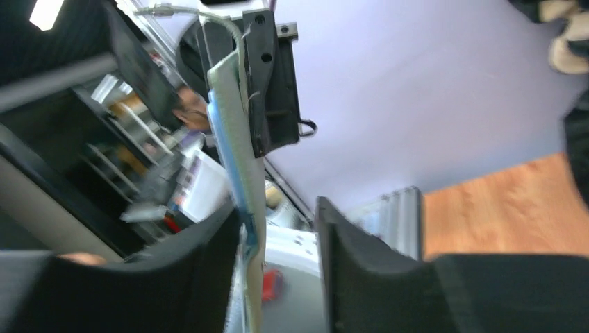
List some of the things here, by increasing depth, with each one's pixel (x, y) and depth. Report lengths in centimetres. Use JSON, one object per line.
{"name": "black monitor", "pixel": [136, 66], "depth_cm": 66.0}
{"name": "black monitor", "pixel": [79, 32], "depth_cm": 327.5}
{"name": "black monitor", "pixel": [49, 138], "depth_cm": 370.8}

